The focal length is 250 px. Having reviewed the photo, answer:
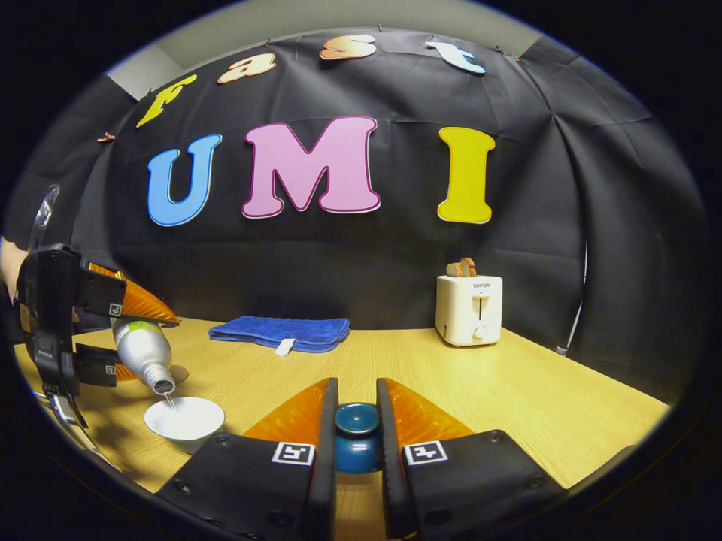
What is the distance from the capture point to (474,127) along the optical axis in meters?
0.53

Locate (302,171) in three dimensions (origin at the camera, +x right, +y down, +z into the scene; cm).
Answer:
(-15.4, -30.1, 58.2)

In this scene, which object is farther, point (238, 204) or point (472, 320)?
point (238, 204)

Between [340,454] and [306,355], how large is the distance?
0.44m

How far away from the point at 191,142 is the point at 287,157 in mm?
385

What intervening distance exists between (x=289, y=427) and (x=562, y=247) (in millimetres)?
786

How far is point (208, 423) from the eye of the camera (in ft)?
0.45

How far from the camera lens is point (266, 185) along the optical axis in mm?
587

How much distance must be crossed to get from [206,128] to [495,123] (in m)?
0.91

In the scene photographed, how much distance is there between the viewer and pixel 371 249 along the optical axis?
0.64 meters

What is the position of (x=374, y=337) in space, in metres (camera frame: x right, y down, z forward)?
(0.037, 0.201, 0.612)

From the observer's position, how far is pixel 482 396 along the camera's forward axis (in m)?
0.26

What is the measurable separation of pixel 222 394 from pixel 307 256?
0.46 m

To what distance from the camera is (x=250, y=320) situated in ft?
2.14

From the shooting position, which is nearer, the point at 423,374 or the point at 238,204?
the point at 423,374

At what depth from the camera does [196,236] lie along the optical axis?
24.22 inches

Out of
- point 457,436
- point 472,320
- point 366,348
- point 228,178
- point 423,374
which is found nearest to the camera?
point 457,436

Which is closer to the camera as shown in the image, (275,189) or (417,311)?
(275,189)

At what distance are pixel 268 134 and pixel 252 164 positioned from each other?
113 mm

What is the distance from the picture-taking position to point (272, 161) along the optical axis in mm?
572

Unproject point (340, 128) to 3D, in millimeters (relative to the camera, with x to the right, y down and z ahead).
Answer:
(-54, -444, 553)

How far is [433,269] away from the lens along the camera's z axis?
2.144 ft

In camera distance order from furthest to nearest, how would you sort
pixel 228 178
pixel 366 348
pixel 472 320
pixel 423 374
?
pixel 228 178 > pixel 366 348 > pixel 472 320 > pixel 423 374
